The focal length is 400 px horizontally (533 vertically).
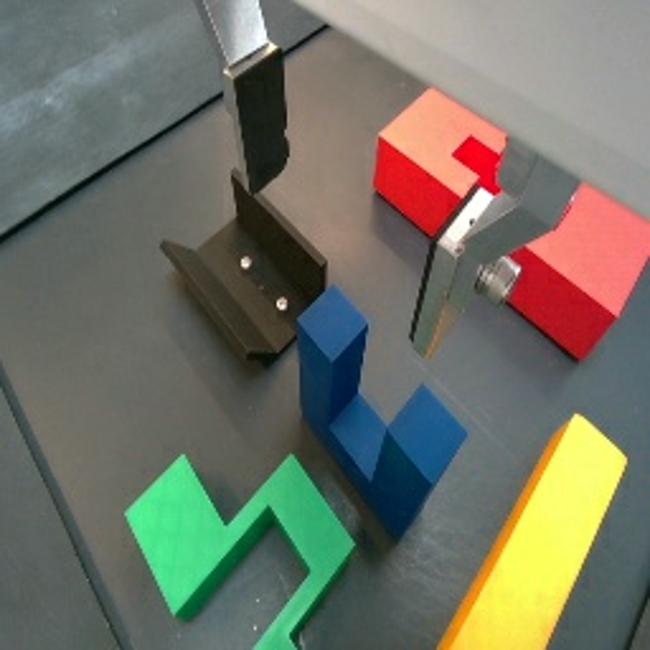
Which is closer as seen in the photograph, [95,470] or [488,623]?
[488,623]

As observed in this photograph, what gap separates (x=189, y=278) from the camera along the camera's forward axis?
1.064ft

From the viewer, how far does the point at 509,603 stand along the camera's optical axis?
224mm

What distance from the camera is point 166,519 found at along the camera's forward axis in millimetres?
250

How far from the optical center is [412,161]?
0.363 metres

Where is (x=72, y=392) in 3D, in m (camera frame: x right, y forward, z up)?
(-0.201, 0.321, -0.042)

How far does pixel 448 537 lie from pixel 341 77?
430mm

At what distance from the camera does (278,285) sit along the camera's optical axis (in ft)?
1.179

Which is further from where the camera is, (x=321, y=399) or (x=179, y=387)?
(x=179, y=387)

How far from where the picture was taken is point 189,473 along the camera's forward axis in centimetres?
26.3

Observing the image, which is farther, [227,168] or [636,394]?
[227,168]

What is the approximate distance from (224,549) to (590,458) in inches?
9.50

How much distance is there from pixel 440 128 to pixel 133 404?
1.101 feet

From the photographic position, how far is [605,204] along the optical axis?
0.337 metres

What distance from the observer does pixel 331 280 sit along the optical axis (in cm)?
37.0

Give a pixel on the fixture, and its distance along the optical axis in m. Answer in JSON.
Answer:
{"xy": [250, 275], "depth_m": 0.364}

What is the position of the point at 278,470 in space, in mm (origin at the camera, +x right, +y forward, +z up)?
(-26, 263, -73)

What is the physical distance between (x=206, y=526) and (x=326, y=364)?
111 mm
